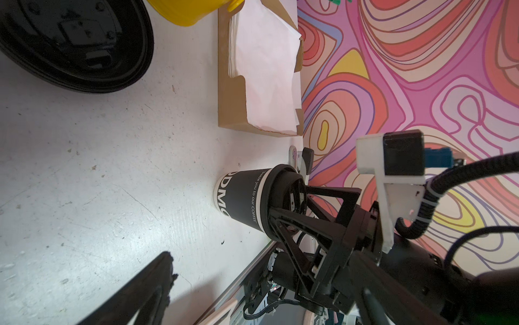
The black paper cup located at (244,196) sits 6 inches from the gripper's fingertips.
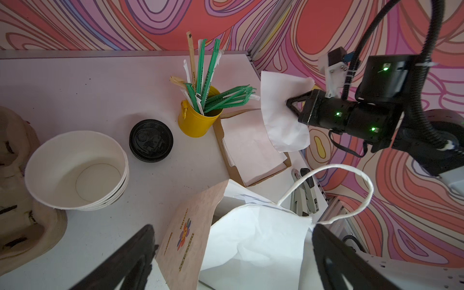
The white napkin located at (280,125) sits 12 inches from the gripper's fingertips.
